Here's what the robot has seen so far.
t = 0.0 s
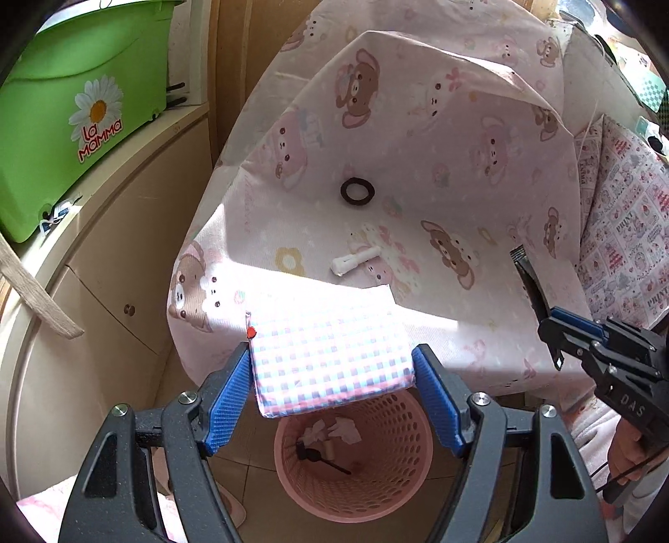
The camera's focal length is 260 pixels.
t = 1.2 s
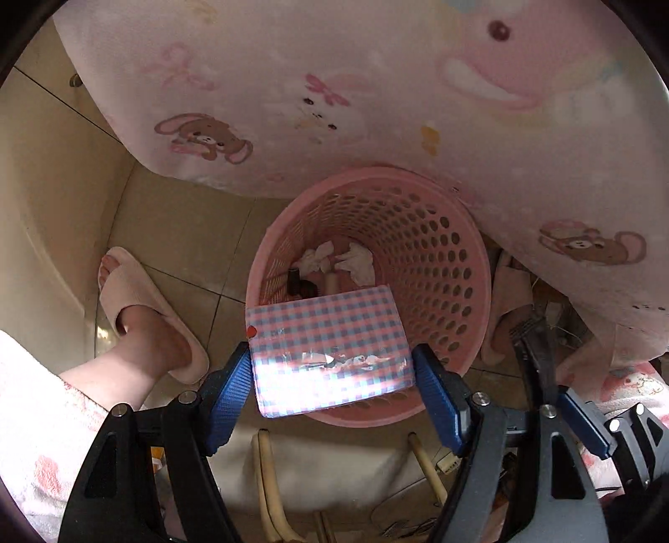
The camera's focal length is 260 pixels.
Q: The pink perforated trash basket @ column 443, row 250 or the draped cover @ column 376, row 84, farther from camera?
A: the pink perforated trash basket
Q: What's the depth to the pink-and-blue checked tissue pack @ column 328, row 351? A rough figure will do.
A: 0.11 m
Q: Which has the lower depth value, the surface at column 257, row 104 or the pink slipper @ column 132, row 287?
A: the surface at column 257, row 104
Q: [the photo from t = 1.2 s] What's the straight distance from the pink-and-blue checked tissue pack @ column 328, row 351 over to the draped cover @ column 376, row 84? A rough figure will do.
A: 0.11 m
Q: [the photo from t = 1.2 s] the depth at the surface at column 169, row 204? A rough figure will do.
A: 0.36 m
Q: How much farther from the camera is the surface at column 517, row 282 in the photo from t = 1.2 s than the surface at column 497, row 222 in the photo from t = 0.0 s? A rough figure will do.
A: 0.13 m
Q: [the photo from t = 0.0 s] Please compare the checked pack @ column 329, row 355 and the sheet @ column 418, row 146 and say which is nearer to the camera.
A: the checked pack
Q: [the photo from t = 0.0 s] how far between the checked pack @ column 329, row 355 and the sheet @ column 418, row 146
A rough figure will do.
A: 0.26 m
